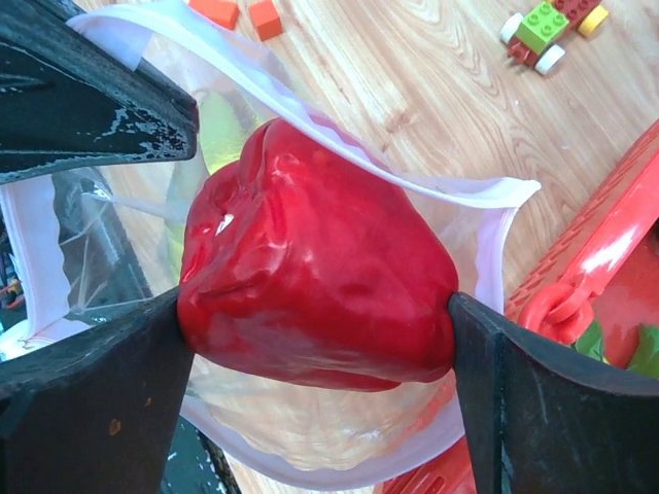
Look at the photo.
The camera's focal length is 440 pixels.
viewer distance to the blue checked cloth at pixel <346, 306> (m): not in view
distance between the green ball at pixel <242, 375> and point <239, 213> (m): not found
more distant of the red pepper at pixel <320, 258> / point <557, 389>: red pepper at pixel <320, 258>
